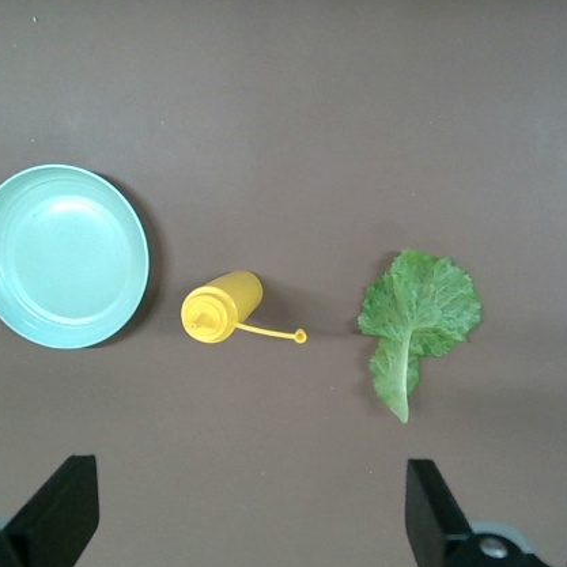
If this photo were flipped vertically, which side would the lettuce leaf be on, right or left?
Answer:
right
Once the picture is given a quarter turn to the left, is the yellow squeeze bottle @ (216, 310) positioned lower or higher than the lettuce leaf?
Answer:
lower
